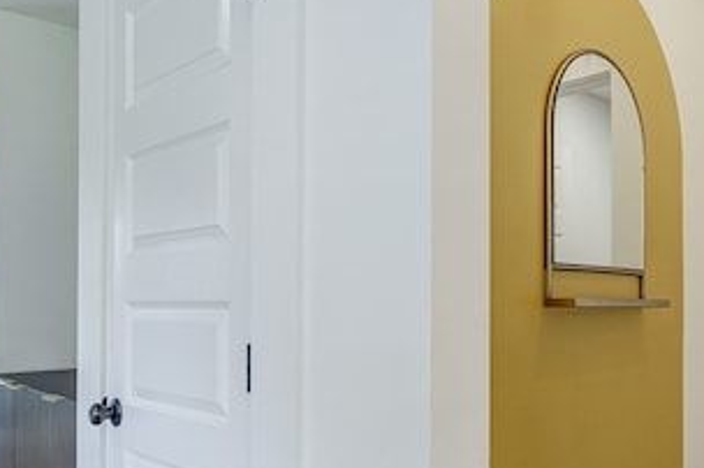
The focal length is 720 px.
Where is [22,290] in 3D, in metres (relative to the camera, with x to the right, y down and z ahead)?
(-1.46, 0.27, 3.46)

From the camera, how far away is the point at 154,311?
1772mm

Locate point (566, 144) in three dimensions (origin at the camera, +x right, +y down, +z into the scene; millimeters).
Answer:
(502, -207, 1631)

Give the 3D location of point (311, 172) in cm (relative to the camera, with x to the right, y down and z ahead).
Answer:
(-6, -11, 131)

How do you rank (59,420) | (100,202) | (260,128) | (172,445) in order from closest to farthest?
(260,128), (172,445), (100,202), (59,420)

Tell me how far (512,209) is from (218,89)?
2.17 feet

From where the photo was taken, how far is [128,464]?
1.83 m

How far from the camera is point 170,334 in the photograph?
1.70 meters

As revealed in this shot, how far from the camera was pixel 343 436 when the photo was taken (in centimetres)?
120

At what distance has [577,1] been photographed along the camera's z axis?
168 cm

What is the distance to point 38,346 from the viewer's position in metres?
3.51

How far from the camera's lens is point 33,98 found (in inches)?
140

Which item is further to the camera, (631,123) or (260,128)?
(631,123)

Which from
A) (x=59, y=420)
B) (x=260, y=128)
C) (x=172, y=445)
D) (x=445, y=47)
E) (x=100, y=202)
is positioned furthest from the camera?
(x=59, y=420)

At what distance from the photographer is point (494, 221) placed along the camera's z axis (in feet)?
4.72

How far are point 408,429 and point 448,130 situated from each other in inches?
18.5

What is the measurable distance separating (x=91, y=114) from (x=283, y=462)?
1.18m

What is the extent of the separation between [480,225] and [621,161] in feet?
2.50

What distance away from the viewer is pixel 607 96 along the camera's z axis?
1735 millimetres

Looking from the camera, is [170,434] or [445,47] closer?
[445,47]

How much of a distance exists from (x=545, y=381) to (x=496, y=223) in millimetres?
382

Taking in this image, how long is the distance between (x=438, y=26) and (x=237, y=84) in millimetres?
531

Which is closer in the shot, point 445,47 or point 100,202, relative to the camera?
point 445,47
